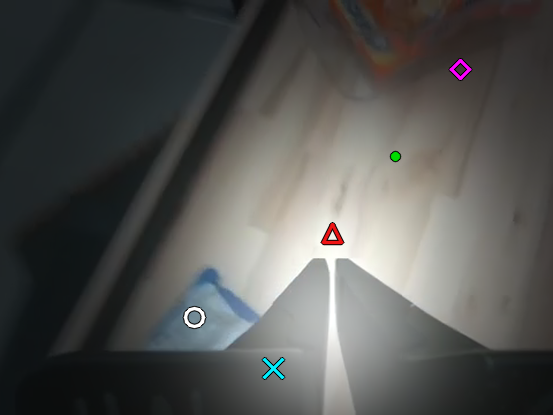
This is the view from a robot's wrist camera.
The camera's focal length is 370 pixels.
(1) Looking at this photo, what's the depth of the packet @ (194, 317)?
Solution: 32.7 cm
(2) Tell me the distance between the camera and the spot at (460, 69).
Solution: 36.8 cm
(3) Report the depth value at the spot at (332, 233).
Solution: 35.1 cm
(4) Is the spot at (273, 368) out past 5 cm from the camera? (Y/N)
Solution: N
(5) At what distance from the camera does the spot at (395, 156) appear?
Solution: 35.5 cm
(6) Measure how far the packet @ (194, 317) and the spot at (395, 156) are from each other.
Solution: 23.8 cm
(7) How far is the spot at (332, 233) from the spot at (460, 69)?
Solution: 21.2 cm
